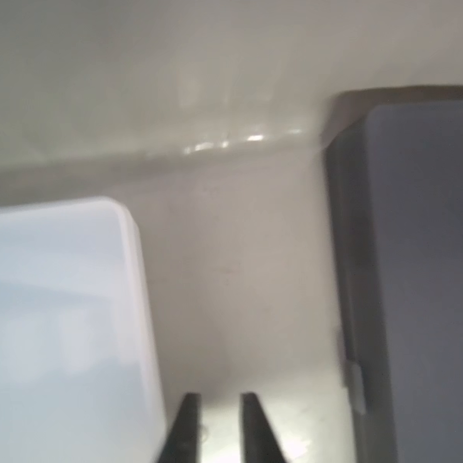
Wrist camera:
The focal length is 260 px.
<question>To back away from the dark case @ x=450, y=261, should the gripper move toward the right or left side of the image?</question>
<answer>Left</answer>
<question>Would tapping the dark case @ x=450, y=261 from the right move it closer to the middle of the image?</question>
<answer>Yes</answer>
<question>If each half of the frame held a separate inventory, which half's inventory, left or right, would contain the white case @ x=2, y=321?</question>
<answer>Left</answer>
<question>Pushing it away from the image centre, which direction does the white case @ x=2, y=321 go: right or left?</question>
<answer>Left</answer>
